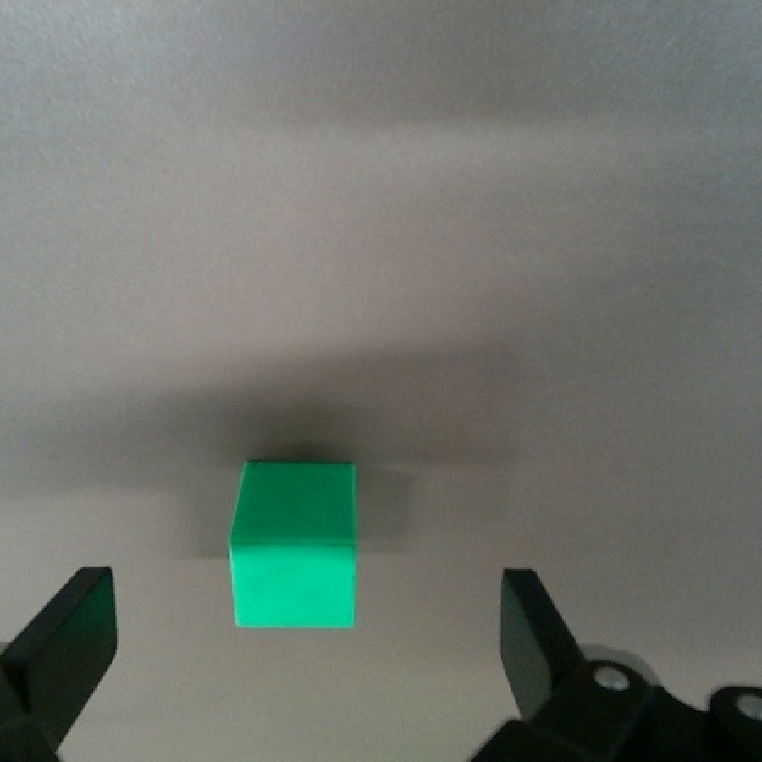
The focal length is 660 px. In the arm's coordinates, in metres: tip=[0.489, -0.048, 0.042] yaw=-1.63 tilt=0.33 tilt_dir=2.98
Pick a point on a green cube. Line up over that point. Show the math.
Green cube: pixel (293, 544)
Spot straight below the gripper: (313, 577)
Gap right in the picture ≈ -0.005 m
Gap up in the picture ≈ 0.010 m
Picture right, in the arm's axes = (cos(yaw), sin(yaw)) = (cos(-1.63), sin(-1.63)) = (-0.059, -0.998)
Picture up, in the arm's axes = (-sin(yaw), cos(yaw)) = (0.998, -0.059)
Move = gap right · picture right + gap up · picture up = -0.005 · (-0.059, -0.998) + 0.010 · (0.998, -0.059) = (0.010, 0.004) m
Target = tip + move = (0.489, -0.048) + (0.010, 0.004) = (0.499, -0.044) m
Distance to move = √(0.010² + 0.004²) = 0.011 m
Lined up to begin with (within 0.02 m)? 0.011 < 0.02, so yes
